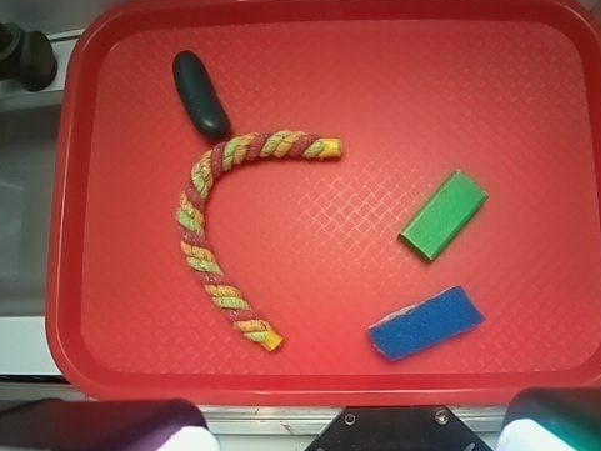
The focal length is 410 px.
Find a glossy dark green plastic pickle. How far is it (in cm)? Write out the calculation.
Location: (201, 93)
Edge pixels: (183, 104), (213, 90)
Apparent size = sqrt((213 - 183)**2 + (104 - 90)**2) = 33 px
True size ~ 2.5 cm
Distance = focal length * true size / apparent size = 410 * 2.5 / 33 = 31.1 cm
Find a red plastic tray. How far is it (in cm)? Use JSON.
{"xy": [347, 386], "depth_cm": 27.8}
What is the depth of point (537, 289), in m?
0.289
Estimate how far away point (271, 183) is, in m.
0.299
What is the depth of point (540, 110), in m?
0.301
